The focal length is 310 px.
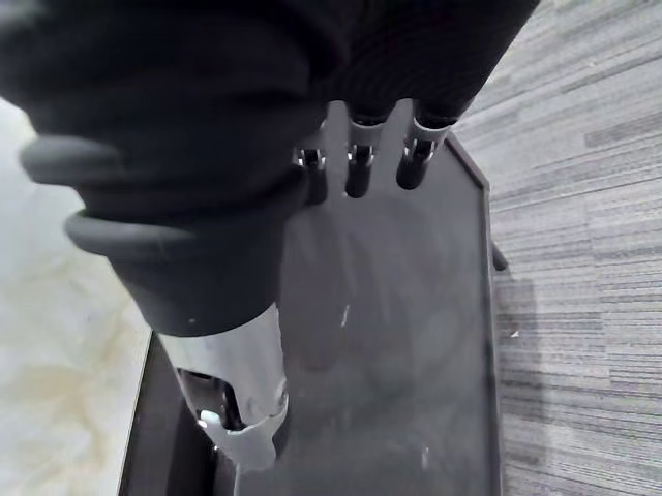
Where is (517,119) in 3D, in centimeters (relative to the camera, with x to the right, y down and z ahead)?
(48.7, -35.0, 77.5)

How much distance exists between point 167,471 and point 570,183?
0.839 metres

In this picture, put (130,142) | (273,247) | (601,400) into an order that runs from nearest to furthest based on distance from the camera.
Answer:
(130,142) → (273,247) → (601,400)

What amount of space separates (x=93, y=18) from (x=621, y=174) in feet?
2.802

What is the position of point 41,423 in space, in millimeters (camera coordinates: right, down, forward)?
(-85, 50, 93)

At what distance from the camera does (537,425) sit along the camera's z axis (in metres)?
0.583

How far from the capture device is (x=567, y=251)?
2.070ft

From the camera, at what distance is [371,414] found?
19.6 centimetres

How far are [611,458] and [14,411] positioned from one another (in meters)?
0.758

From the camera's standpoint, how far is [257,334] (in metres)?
0.067

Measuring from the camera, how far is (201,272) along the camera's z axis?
5.5 cm

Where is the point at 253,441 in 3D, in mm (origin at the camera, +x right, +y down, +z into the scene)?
(-17, 46, 79)

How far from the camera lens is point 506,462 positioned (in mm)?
595

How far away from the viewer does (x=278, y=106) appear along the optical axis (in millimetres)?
46

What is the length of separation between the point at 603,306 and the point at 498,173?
1.219 ft

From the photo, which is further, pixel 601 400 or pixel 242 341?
pixel 601 400

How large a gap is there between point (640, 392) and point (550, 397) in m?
0.132

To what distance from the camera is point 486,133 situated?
819mm

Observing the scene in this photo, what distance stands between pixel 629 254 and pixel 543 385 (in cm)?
28.9

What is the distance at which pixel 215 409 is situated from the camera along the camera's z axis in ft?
0.226

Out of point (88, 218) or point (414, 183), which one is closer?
point (88, 218)

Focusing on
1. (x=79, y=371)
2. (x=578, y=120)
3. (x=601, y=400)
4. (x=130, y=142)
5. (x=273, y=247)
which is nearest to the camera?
(x=130, y=142)

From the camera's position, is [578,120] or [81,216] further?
[578,120]
